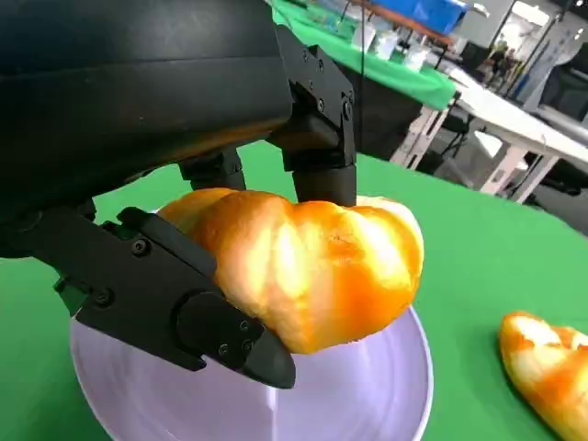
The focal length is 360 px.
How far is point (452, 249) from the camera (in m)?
0.389
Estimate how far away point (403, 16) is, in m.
0.914
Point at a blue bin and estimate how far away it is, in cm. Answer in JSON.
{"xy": [439, 16], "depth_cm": 90.4}
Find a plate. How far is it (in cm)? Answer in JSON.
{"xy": [366, 390], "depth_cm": 20.4}
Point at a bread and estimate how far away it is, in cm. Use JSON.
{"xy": [544, 356], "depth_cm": 23.5}
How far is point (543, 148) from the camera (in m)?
1.111
